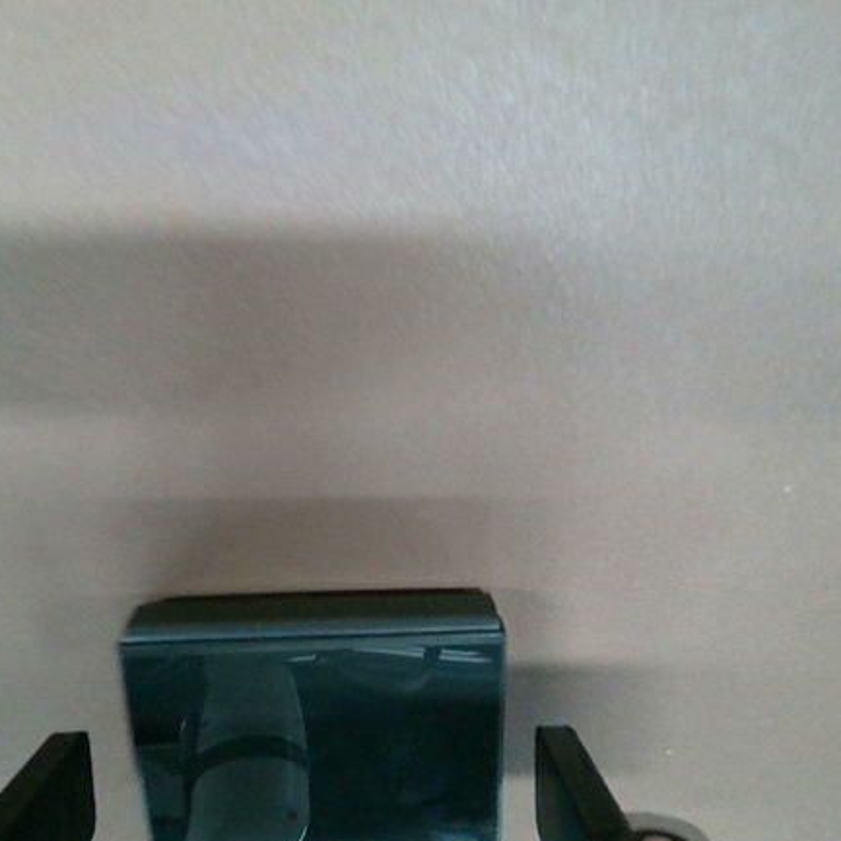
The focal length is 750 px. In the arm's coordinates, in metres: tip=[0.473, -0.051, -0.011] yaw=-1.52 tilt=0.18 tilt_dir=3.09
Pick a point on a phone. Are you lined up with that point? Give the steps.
Phone: at (313, 758)
Where the gripper would land: (314, 742)
Offset right in the image ≈ 0.002 m
Offset up in the image ≈ 0.013 m (measured parallel to the ground, though from here the point appears below the landing spot)
Image right, in the arm's axes = (cos(yaw), sin(yaw)) = (cos(-1.52), sin(-1.52)) = (0.051, -0.999)
Image up, in the arm's axes = (-sin(yaw), cos(yaw)) = (0.999, 0.051)
Move = offset right · image right + offset up · image up = 0.002 · (0.051, -0.999) + 0.013 · (0.999, 0.051) = (0.013, -0.001) m
Target = tip + move = (0.473, -0.051) + (0.013, -0.001) = (0.486, -0.052) m
Distance to move = √(0.013² + (-0.001)²) = 0.013 m
Lined up (within 0.02 m)? 0.013 < 0.02, so yes
